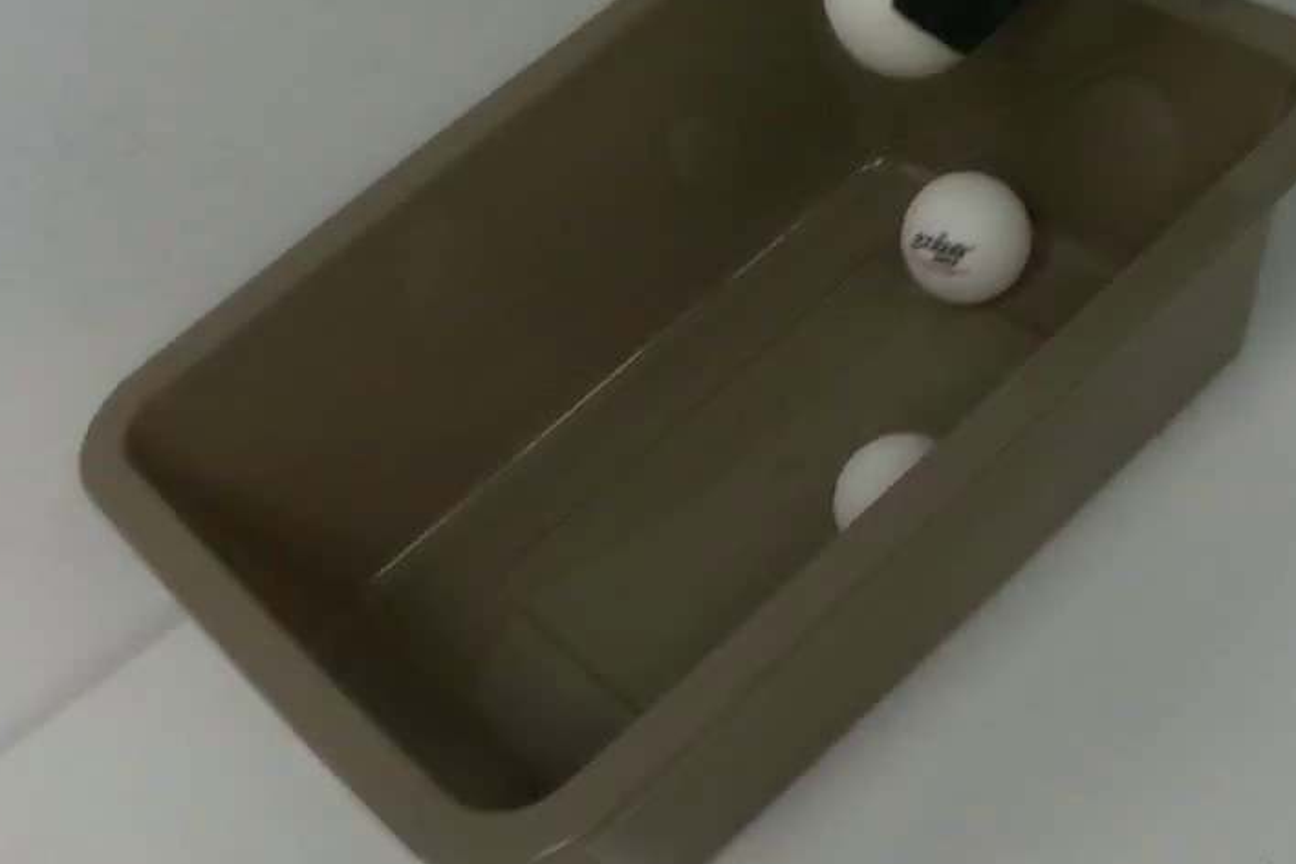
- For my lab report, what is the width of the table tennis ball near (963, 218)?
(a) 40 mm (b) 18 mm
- (a) 40 mm
